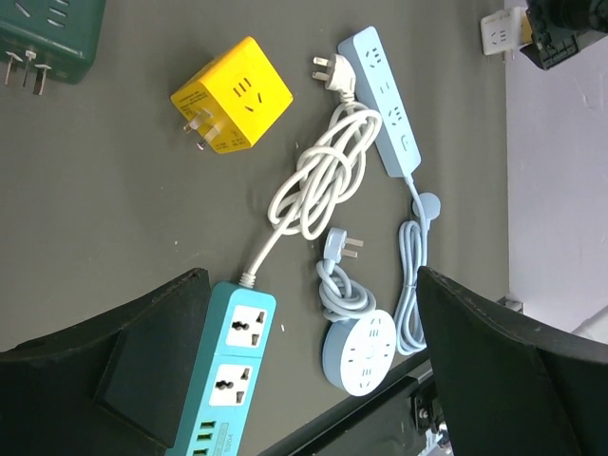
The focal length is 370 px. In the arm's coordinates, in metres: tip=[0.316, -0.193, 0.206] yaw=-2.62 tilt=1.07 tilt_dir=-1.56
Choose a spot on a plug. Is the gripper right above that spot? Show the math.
Plug: at (340, 78)
Where the gripper would land: (156, 254)
Gap right in the picture ≈ 0.172 m
Gap up in the picture ≈ 0.172 m
Picture right, in the arm's axes = (cos(yaw), sin(yaw)) = (cos(-2.62), sin(-2.62)) = (-0.867, -0.498)
Picture up, in the arm's axes = (-sin(yaw), cos(yaw)) = (0.498, -0.867)
Move = gap right * picture right + gap up * picture up = 0.172 * (-0.867, -0.498) + 0.172 * (0.498, -0.867) = (-0.063, -0.235) m
Target = tip + move = (0.316, -0.193) + (-0.063, -0.235) = (0.253, -0.428) m
Length of the move = sqrt((-0.063)^2 + (-0.235)^2) = 0.243 m
Lined up (within 0.02 m)? 0.243 >= 0.02, so no
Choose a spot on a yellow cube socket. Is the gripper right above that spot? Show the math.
Yellow cube socket: at (233, 100)
Where the gripper would land: (156, 254)
Gap right in the picture ≈ 0.033 m
Gap up in the picture ≈ 0.111 m
Picture right, in the arm's axes = (cos(yaw), sin(yaw)) = (cos(-2.62), sin(-2.62)) = (-0.867, -0.498)
Picture up, in the arm's axes = (-sin(yaw), cos(yaw)) = (0.498, -0.867)
Move = gap right * picture right + gap up * picture up = 0.033 * (-0.867, -0.498) + 0.111 * (0.498, -0.867) = (0.027, -0.113) m
Target = tip + move = (0.316, -0.193) + (0.027, -0.113) = (0.343, -0.306) m
Length of the move = sqrt(0.027^2 + (-0.113)^2) = 0.116 m
Lined up (within 0.02 m)? 0.116 >= 0.02, so no
